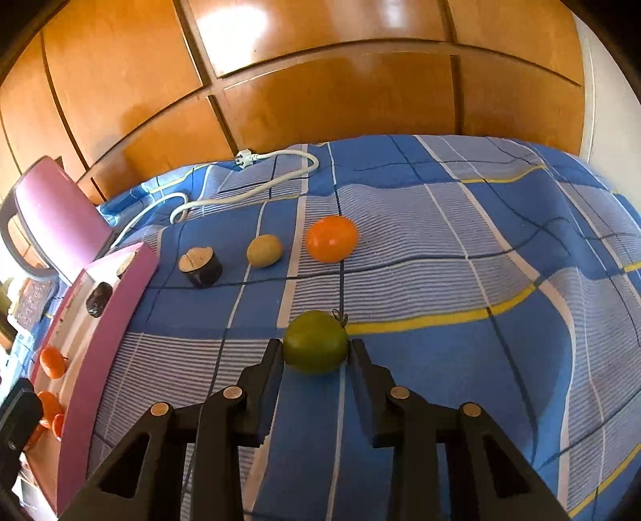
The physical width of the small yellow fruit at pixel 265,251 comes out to 3.0 cm.
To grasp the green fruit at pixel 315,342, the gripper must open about 3.1 cm.
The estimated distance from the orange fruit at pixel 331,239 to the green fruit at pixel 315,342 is 8.0 cm.
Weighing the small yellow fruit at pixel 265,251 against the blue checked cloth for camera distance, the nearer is the blue checked cloth.
